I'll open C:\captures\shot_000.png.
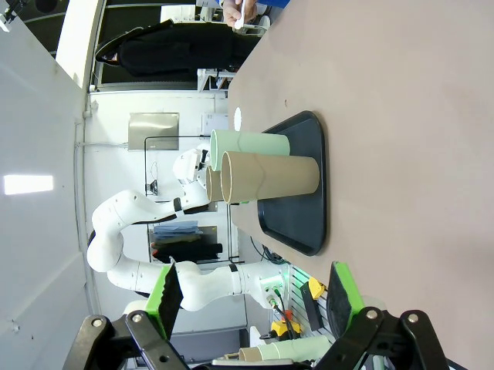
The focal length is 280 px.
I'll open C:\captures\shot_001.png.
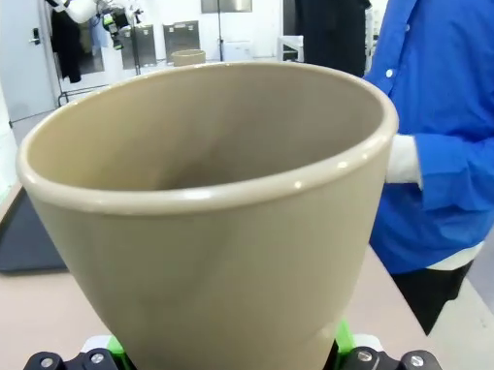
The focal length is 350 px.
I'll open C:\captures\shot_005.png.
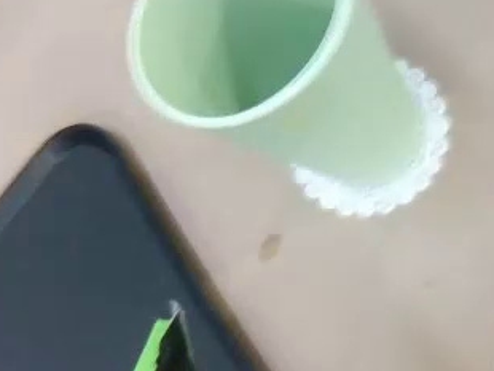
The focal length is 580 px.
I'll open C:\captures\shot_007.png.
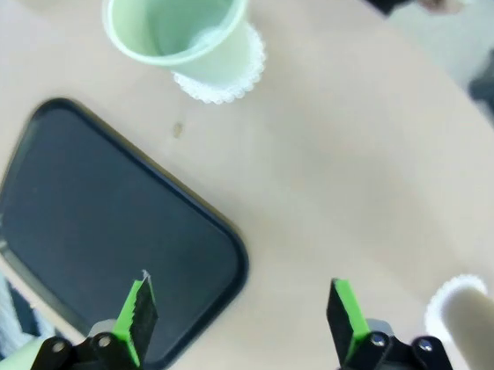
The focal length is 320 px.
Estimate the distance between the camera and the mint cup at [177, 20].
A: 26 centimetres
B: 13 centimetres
A

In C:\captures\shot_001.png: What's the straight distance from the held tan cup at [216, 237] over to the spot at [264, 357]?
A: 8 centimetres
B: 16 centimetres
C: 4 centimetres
C

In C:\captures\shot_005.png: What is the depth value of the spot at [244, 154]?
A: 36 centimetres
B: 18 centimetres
A

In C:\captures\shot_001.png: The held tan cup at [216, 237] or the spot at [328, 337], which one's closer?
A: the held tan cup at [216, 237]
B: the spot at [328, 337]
A

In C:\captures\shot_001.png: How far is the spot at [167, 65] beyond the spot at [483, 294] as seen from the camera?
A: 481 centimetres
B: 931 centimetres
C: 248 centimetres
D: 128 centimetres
C

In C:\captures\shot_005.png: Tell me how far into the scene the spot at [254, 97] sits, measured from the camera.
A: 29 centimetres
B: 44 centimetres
A

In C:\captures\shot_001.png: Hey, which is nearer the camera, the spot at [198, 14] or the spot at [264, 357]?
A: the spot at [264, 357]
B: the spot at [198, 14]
A

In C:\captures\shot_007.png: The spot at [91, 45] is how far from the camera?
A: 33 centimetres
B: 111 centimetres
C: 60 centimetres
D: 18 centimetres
A

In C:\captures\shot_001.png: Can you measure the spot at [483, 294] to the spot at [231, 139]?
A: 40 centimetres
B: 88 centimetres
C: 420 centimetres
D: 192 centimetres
D

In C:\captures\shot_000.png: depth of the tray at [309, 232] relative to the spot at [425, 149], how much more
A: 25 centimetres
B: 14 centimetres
A

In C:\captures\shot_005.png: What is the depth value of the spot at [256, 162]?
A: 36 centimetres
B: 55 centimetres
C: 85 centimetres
A

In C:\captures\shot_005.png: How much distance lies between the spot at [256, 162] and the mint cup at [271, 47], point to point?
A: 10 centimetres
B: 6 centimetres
A

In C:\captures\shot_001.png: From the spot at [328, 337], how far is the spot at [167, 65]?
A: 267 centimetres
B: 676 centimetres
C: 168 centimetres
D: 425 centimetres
D

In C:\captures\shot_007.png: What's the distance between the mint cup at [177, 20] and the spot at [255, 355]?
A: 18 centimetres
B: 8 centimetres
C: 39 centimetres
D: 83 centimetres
C

